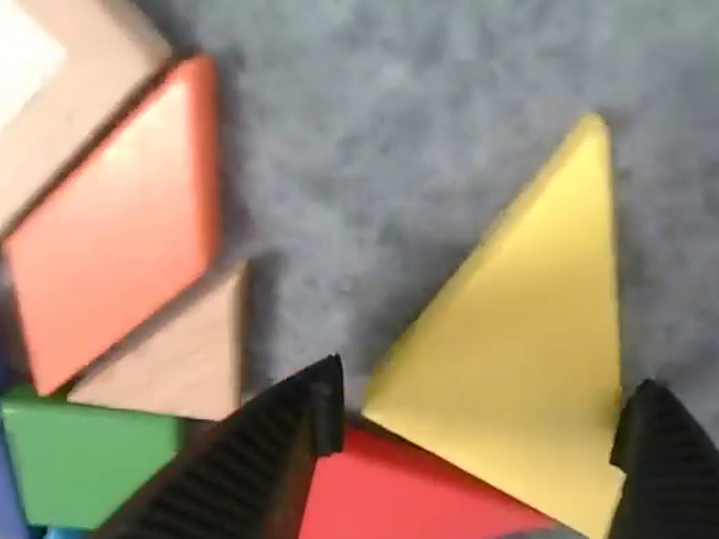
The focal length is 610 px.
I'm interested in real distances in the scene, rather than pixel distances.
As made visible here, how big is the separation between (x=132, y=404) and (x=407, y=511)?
6.3cm

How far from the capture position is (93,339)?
0.119 meters

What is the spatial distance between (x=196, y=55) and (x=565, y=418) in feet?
0.309

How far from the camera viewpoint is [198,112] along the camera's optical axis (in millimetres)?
99

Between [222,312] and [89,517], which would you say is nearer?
[222,312]

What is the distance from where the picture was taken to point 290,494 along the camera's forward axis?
0.099 metres

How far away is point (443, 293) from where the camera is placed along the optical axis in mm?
115

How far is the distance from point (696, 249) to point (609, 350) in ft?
0.077

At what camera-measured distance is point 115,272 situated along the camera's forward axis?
11.2 cm

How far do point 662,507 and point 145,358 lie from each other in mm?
93

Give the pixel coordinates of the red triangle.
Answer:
(399, 501)

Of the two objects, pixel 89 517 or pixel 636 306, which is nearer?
pixel 636 306

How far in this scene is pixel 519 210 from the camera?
4.08 inches

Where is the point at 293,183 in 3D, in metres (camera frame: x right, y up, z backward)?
(-0.012, 0.015, -0.110)

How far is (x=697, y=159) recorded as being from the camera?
10.1 cm

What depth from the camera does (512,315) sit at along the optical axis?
0.358 feet

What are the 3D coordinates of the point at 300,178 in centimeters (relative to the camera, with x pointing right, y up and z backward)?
(-1.0, 1.6, -11.0)

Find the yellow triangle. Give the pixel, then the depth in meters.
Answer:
[520, 346], 0.112 meters

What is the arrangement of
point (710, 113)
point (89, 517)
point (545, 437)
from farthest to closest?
point (89, 517), point (545, 437), point (710, 113)
